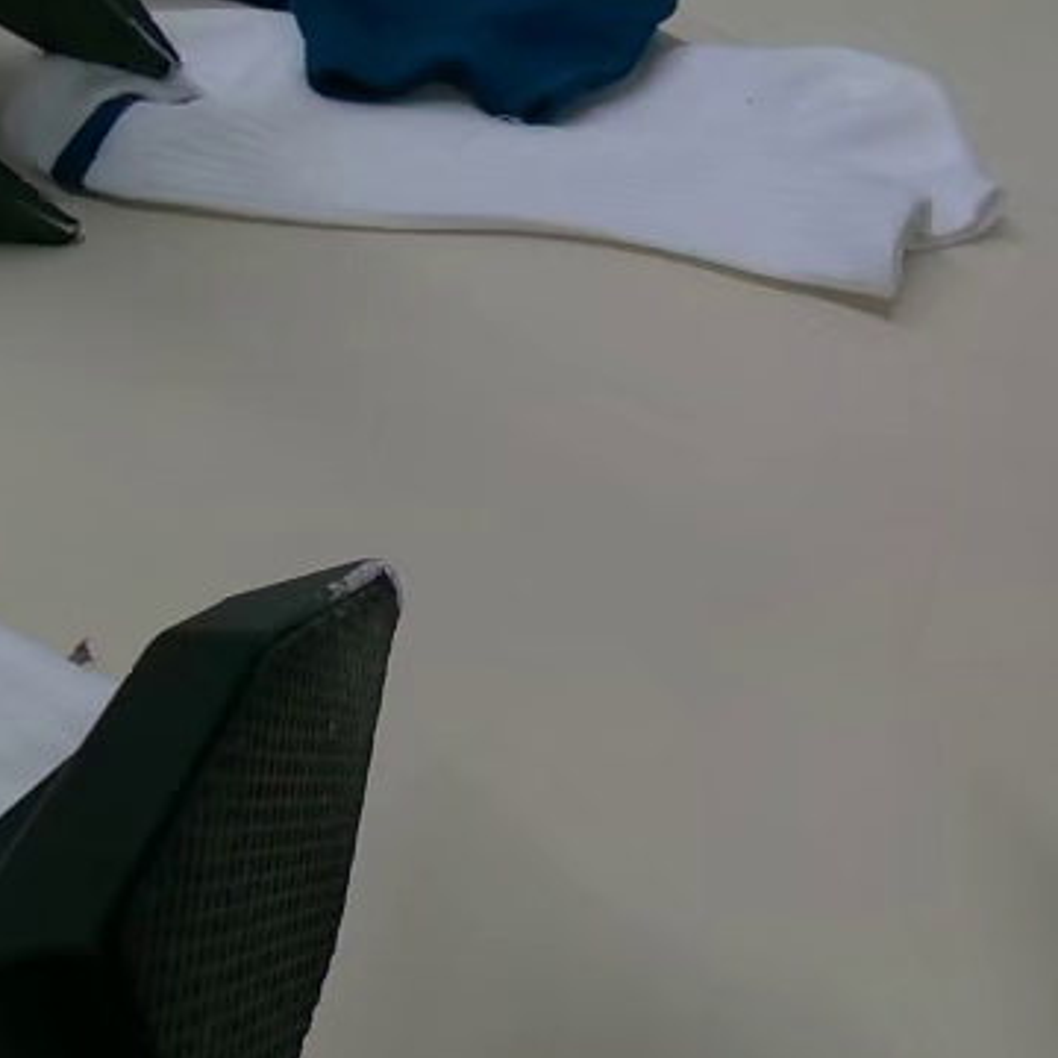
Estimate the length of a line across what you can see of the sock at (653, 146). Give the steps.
Physical span ≈ 21.1 cm
Edges: (40, 68), (999, 190)
Apparent span = √((999 − 40)² + (190 − 68)²) = 967 px
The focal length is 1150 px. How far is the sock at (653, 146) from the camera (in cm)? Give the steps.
Distance = focal length × physical span / apparent span = 1150 × 21.1 / 967 = 25.1 cm
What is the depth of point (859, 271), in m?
0.230
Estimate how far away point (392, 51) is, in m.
0.268
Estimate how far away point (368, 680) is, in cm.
9.5
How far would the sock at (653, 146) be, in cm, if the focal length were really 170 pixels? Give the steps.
Distance = focal length × physical span / apparent span = 170 × 21.1 / 967 = 3.7 cm
